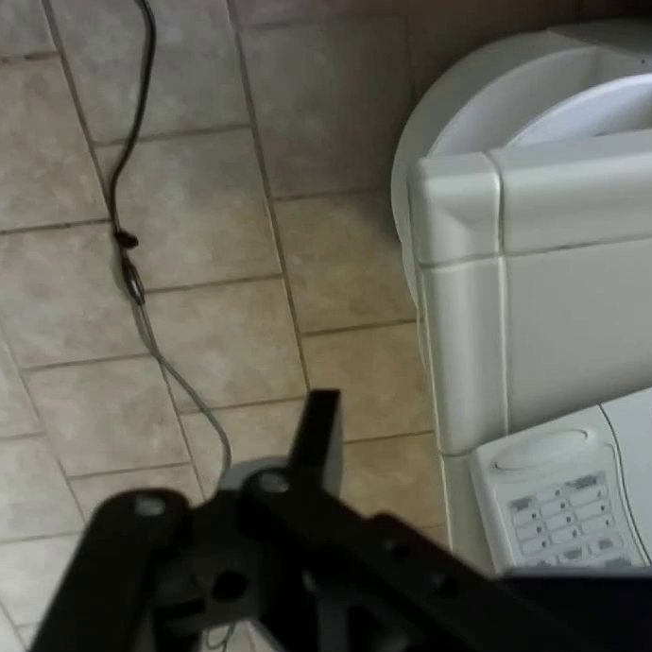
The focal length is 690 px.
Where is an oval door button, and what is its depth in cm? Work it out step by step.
Pixel: (545, 450)
Edge pixels: (495, 464), (590, 436)
Size in pixels = √((590 - 495)² + (464 - 436)²) = 99 px
Real size ≈ 6.7 cm
Distance from the camera = focal length · real size / size in pixels = 690 · 6.7 / 99 = 46.7 cm
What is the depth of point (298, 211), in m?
1.401
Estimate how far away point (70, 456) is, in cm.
166.4
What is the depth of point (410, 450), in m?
1.718
